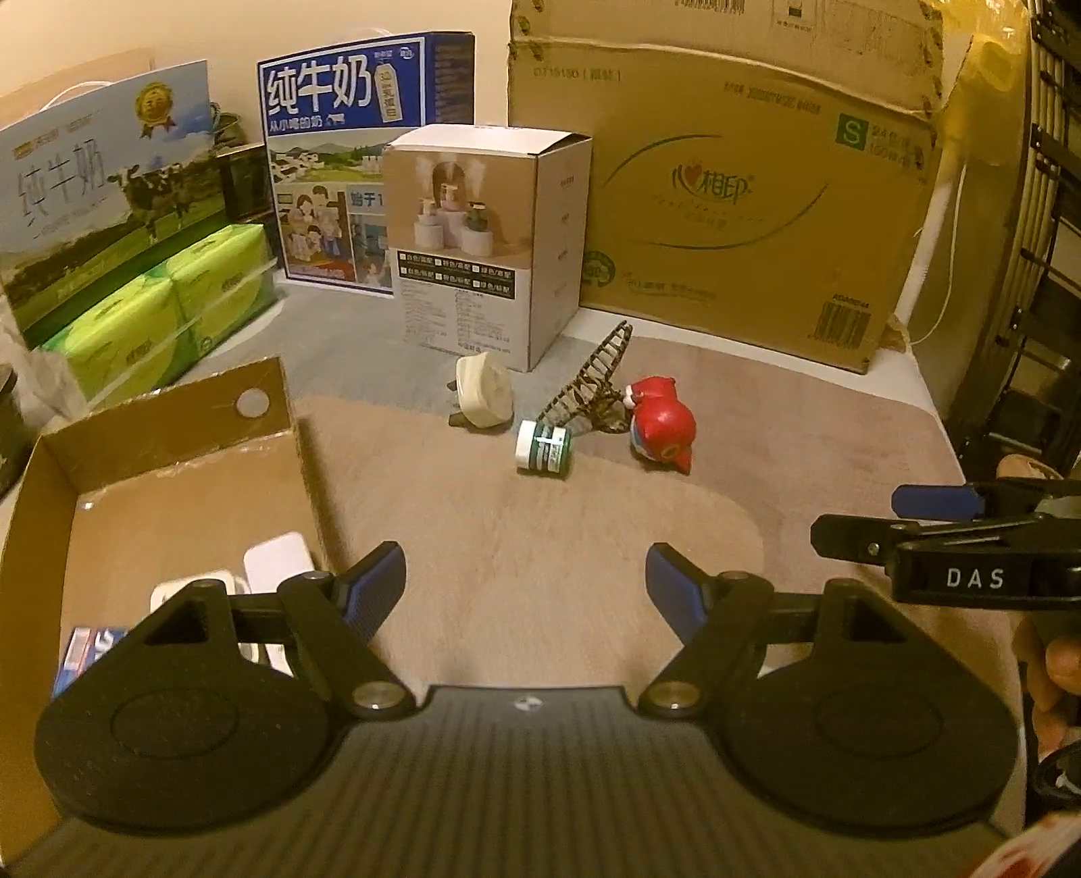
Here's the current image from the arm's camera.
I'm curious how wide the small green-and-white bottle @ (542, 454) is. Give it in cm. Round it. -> About 3 centimeters across.
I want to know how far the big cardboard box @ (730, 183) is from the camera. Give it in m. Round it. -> Close to 0.38 meters.
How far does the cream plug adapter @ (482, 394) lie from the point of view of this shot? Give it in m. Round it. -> Close to 0.34 meters.
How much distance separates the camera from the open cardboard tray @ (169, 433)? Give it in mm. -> It's about 299 millimeters away.
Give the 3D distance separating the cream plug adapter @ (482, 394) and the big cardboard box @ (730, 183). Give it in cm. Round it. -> Around 29 centimeters, point to point.
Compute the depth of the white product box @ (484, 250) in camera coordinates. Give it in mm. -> I'd estimate 361 millimeters.
